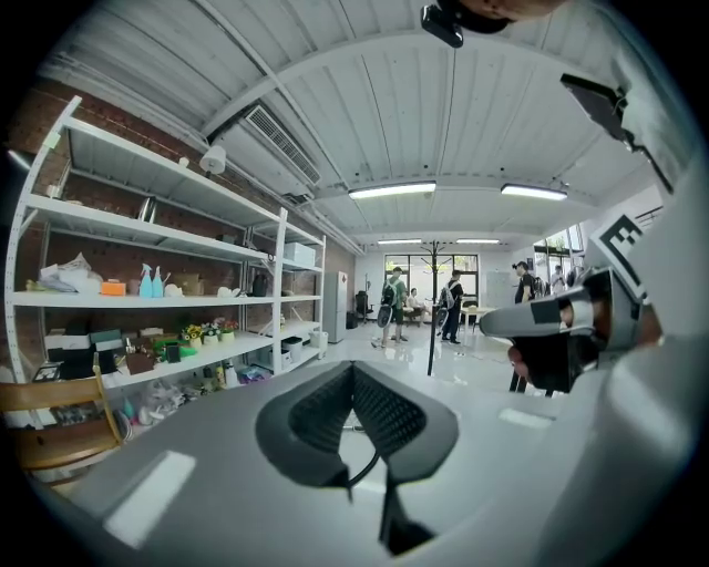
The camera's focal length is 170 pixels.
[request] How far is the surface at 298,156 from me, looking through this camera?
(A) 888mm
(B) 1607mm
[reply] (B) 1607mm
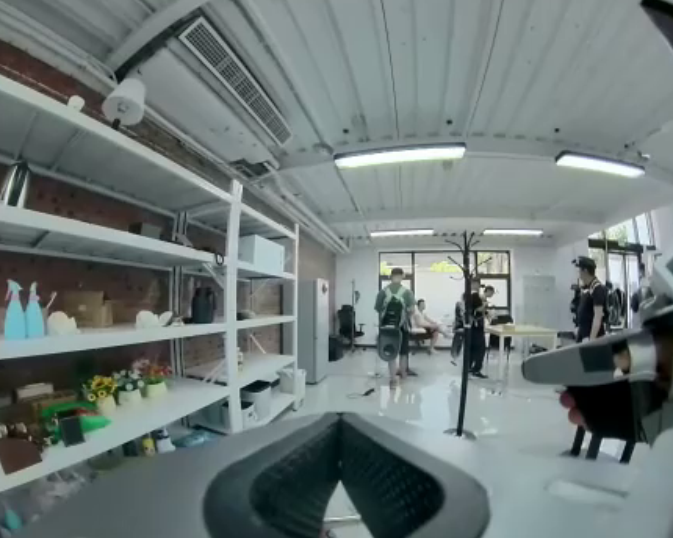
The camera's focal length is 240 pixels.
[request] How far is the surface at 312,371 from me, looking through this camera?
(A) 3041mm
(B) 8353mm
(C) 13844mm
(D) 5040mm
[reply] (A) 3041mm
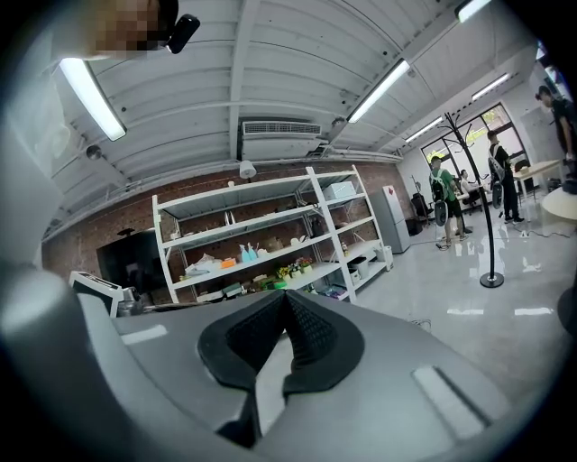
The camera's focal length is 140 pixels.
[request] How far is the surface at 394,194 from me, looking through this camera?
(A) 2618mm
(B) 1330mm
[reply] (A) 2618mm
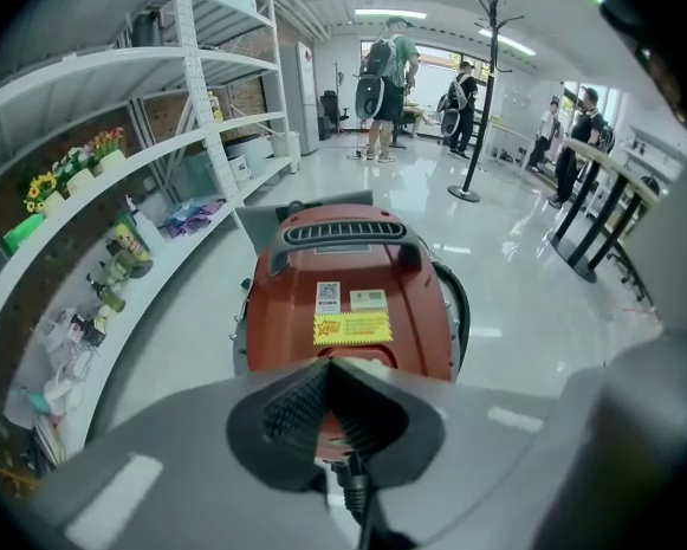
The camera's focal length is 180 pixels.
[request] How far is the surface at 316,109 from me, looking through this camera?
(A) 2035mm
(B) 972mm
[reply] (A) 2035mm
